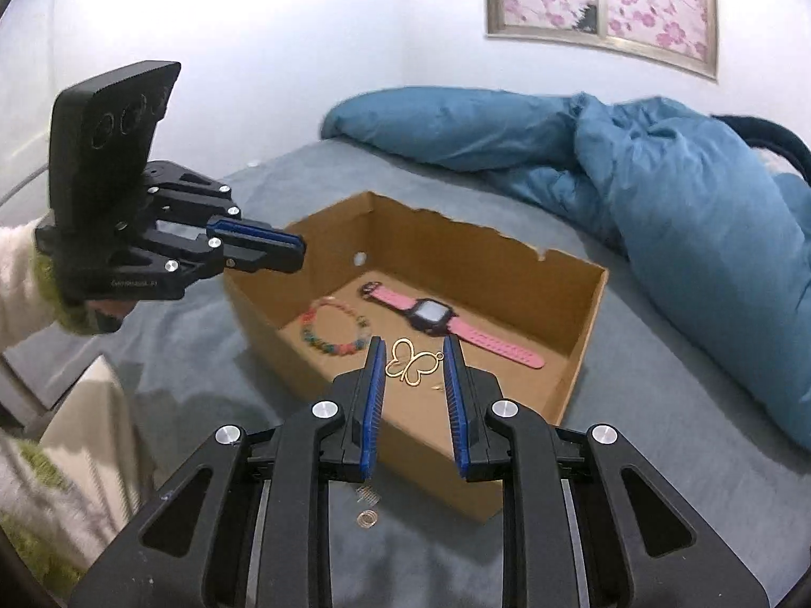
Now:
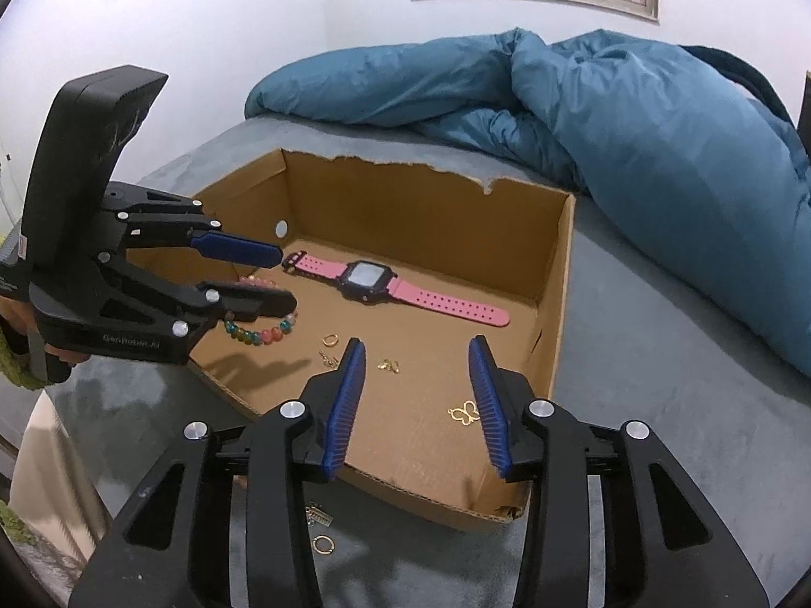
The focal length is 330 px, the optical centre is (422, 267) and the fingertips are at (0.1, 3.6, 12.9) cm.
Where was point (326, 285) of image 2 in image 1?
[397, 314]
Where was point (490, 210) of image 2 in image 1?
[541, 274]
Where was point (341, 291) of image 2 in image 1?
[409, 321]
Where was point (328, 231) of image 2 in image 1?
[403, 269]
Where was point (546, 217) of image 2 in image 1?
[585, 285]
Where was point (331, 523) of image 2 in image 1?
[378, 501]
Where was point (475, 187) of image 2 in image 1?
[531, 254]
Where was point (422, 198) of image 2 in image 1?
[487, 256]
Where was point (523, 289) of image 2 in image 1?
[559, 341]
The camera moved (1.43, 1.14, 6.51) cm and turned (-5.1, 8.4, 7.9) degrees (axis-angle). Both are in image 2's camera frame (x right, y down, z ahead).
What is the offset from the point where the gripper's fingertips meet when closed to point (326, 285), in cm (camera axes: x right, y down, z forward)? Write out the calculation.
Match in image 1: (397, 314)
Lens distortion: too large to triangulate
Depth by eye: about 31.2 cm
Right of the camera: about -9.4 cm
Down from the camera: about 1.8 cm
Offset = (right, down, depth) - fingertips = (-9.4, 1.8, 31.2) - (0.1, 3.6, 12.9) = (-9.5, -1.8, 18.3) cm
Between the fingers? no
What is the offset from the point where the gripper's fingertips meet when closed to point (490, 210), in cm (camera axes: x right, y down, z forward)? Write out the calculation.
Match in image 1: (541, 274)
Lens distortion: too large to triangulate
Depth by eye: about 26.4 cm
Right of the camera: about 5.5 cm
Down from the camera: about -4.7 cm
Offset = (right, down, depth) - fingertips = (5.5, -4.7, 26.4) - (0.1, 3.6, 12.9) = (5.4, -8.3, 13.5) cm
Between the fingers? no
